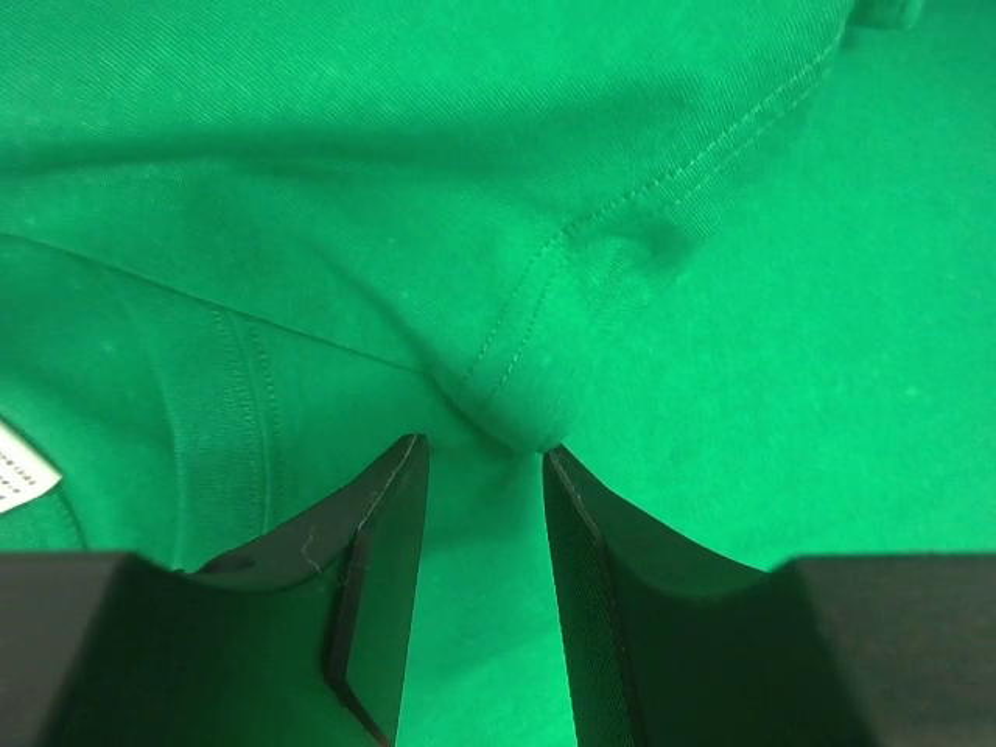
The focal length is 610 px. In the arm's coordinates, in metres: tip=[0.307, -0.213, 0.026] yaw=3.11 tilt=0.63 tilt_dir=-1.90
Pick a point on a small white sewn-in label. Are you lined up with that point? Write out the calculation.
Small white sewn-in label: at (28, 475)
Spot straight below the gripper: (474, 442)
Error right in the image ~ -0.103 m
Error up in the image ~ -0.001 m
Image right, in the arm's axes = (cos(yaw), sin(yaw)) = (cos(3.11), sin(3.11)) = (-1.000, 0.032)
Image up, in the arm's axes = (-sin(yaw), cos(yaw)) = (-0.032, -1.000)
Move = error right * image right + error up * image up = -0.103 * (-1.000, 0.032) + (-0.001) * (-0.032, -1.000) = (0.103, -0.002) m
Goal = tip + move = (0.307, -0.213) + (0.103, -0.002) = (0.410, -0.215) m
Length of the move = sqrt(0.103**2 + (-0.002)**2) = 0.103 m
Lined up (within 0.02 m)? 0.103 >= 0.02, so no
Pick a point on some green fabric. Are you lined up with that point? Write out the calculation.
Green fabric: at (308, 232)
Spot straight below the gripper: (474, 442)
Error right in the image ~ -0.037 m
Error up in the image ~ 0.052 m
Image right, in the arm's axes = (cos(yaw), sin(yaw)) = (cos(3.11), sin(3.11)) = (-1.000, 0.032)
Image up, in the arm's axes = (-sin(yaw), cos(yaw)) = (-0.032, -1.000)
Move = error right * image right + error up * image up = -0.037 * (-1.000, 0.032) + 0.052 * (-0.032, -1.000) = (0.035, -0.053) m
Goal = tip + move = (0.307, -0.213) + (0.035, -0.053) = (0.342, -0.266) m
Length of the move = sqrt(0.035**2 + (-0.053)**2) = 0.064 m
Lined up (within 0.02 m)? 0.064 >= 0.02, so no
